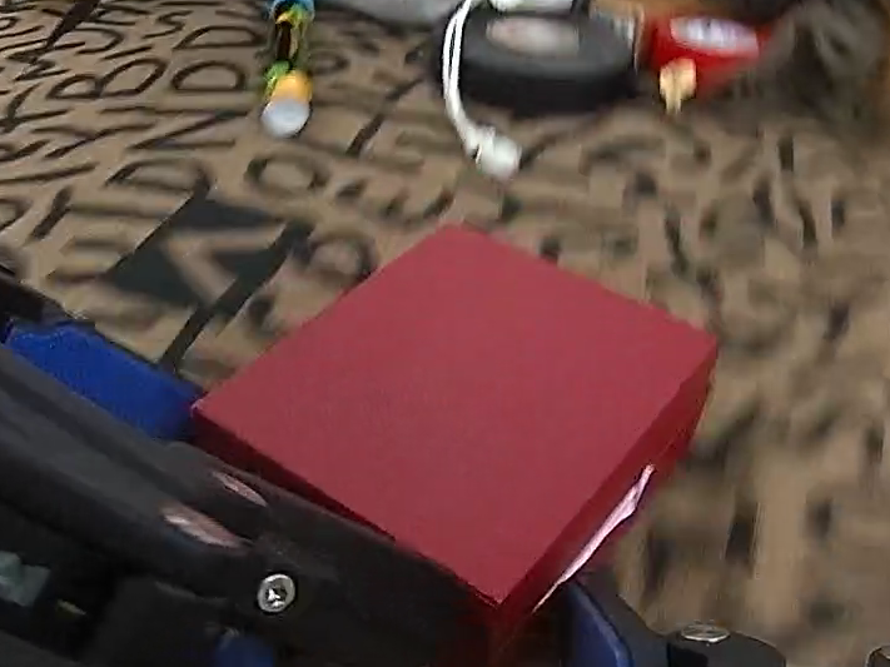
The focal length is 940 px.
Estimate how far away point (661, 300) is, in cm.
25.0
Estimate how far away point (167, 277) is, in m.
0.25
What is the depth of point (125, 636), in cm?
7.9
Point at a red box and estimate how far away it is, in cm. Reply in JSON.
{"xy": [482, 402], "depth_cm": 14.1}
